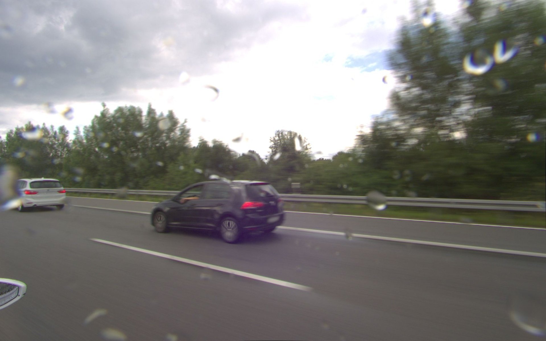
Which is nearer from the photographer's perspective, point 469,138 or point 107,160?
point 469,138

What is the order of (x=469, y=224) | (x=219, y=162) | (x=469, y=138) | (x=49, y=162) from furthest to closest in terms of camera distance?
(x=49, y=162) > (x=219, y=162) > (x=469, y=138) > (x=469, y=224)

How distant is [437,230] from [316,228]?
135 inches

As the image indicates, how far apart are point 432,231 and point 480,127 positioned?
477 cm

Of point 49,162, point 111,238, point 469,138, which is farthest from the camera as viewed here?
point 49,162

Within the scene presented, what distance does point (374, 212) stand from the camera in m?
12.0

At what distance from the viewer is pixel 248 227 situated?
628 centimetres

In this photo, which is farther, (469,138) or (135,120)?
(135,120)

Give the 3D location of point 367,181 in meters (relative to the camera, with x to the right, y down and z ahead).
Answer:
(4.69, 0.26, 13.96)

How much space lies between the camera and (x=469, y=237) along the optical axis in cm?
711

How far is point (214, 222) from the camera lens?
265 inches

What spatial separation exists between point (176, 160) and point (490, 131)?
2722cm

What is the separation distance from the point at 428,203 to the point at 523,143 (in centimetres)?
388

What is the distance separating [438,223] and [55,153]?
171 ft

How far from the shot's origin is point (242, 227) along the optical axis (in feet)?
20.8

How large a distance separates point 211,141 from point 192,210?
15144 millimetres

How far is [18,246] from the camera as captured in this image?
638 centimetres

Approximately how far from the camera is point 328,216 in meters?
11.3

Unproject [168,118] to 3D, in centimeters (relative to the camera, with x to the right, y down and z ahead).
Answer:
(-1147, -602, 3050)

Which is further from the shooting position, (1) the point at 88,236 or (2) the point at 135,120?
(2) the point at 135,120

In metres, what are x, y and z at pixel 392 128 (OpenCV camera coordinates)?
(6.06, -2.31, 14.26)

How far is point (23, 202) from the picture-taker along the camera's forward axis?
13464 millimetres

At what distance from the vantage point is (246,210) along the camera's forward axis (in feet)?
20.4
